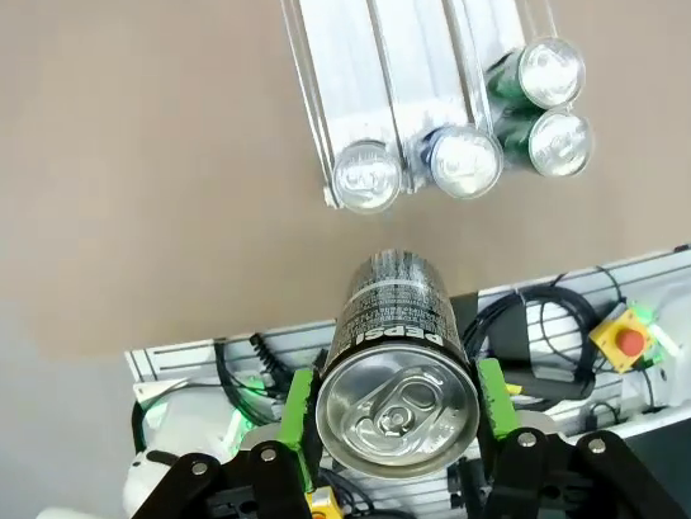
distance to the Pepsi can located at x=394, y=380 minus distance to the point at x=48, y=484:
-129.3 cm.
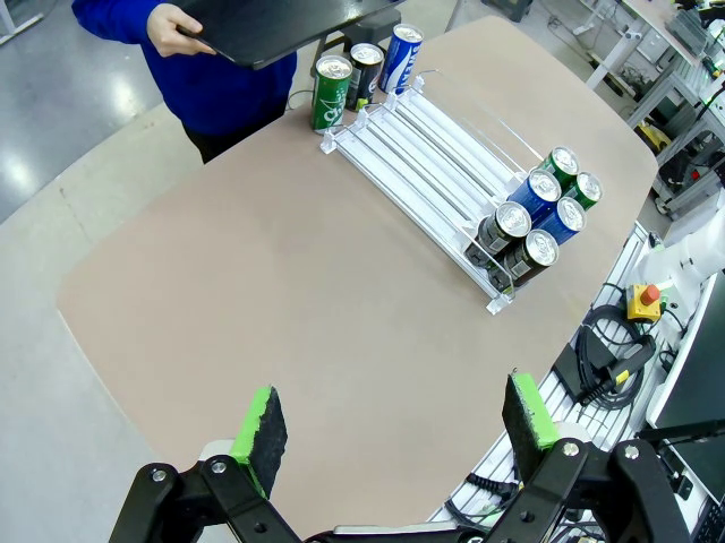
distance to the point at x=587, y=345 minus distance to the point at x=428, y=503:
27.4 cm.
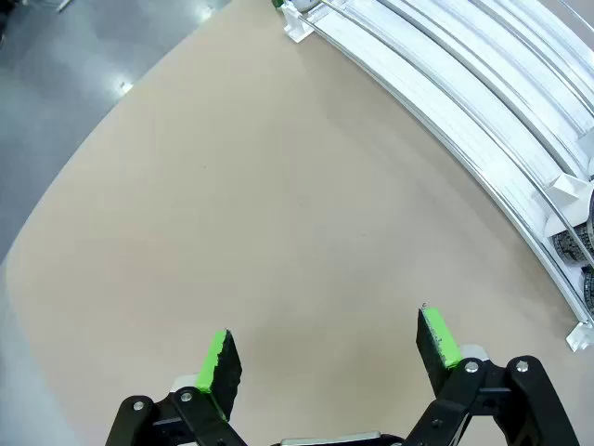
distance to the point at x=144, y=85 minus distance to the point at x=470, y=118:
6.9 cm.
